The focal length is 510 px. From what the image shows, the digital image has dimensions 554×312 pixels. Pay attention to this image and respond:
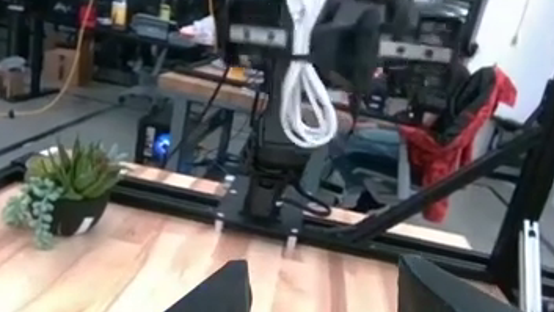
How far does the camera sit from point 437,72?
0.374 m

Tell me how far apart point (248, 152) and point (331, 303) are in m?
0.251

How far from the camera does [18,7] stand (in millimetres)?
3839

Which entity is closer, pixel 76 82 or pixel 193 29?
pixel 193 29

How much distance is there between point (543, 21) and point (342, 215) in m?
3.680

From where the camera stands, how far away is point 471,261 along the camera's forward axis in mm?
758

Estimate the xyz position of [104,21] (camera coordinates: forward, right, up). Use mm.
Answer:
(3829, -1279, 995)

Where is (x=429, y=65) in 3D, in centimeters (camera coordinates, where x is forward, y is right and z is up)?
(37.4, 11.0, 6.6)

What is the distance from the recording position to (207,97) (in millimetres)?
1900

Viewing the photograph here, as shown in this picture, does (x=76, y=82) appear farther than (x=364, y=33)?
Yes

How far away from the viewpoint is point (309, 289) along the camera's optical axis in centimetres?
60.8

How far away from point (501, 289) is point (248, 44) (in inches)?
21.54

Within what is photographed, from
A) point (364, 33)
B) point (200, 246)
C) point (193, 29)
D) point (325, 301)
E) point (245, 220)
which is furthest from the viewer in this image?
point (193, 29)

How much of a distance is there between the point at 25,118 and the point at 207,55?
1382mm

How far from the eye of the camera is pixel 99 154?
0.611 m

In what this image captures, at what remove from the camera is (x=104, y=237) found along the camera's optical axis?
0.627 metres

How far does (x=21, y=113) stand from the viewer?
3711mm

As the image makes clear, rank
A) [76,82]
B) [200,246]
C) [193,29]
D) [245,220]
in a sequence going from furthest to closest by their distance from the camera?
[76,82] → [193,29] → [245,220] → [200,246]

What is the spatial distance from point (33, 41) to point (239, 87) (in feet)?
9.117

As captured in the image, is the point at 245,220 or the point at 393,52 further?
the point at 245,220

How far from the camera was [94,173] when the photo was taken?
0.594 metres

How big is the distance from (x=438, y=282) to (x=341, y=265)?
617 millimetres

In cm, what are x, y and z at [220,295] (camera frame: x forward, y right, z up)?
(8.4, -0.9, -2.3)
